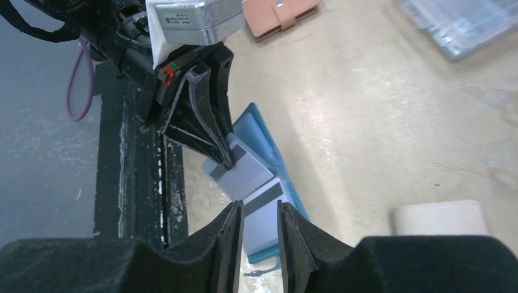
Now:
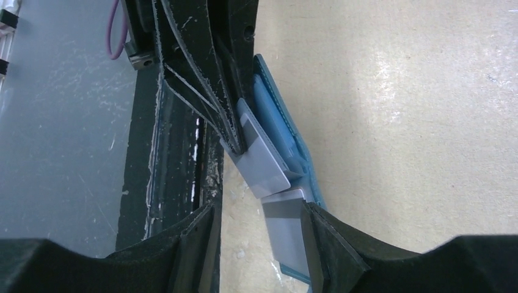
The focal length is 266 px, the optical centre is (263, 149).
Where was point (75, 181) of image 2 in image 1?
[39, 236]
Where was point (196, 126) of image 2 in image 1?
[159, 166]
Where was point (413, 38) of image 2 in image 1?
[305, 88]
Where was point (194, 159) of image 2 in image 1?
[160, 192]
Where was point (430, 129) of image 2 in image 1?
[323, 143]
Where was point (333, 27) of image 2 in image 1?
[254, 84]
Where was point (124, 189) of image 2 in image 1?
[95, 231]
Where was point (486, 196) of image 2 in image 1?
[360, 180]
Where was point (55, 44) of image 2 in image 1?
[5, 112]
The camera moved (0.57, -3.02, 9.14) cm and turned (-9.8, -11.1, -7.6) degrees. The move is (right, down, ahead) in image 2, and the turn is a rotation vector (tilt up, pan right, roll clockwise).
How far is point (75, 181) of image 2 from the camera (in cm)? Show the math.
Same point in image 1: (39, 236)
Lens distortion: small
Without the rotation = (39, 236) rotated by (9.8, 11.1, 7.6) degrees = (115, 158)
Parallax in x = 115 − 75 = 40 px
Pixels from centre = 115 − 263 = -148 px
Depth = (focal length × move right − pixels from centre × move ahead) / parallax = (266 × 0.57 − (-148) × 9.14) / 40 = (151.62 − (-1352.72)) / 40 = 1504.34 / 40 = 37.6 cm
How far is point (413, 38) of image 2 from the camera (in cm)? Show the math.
Same point in image 1: (305, 88)
Lens distortion: small
Without the rotation = (305, 88) rotated by (9.8, 11.1, 7.6) degrees = (376, 43)
Parallax in x = 376 − 413 = -37 px
Pixels from centre = 376 − 263 = 113 px
Depth = (focal length × move right − pixels from centre × move ahead) / parallax = (266 × 0.57 − 113 × 9.14) / (-37) = (151.62 − 1032.82) / (-37) = -881.2 / (-37) = 23.8 cm
